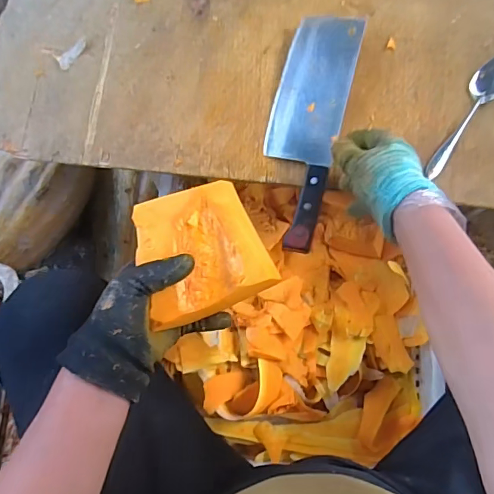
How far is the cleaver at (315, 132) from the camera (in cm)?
51.6
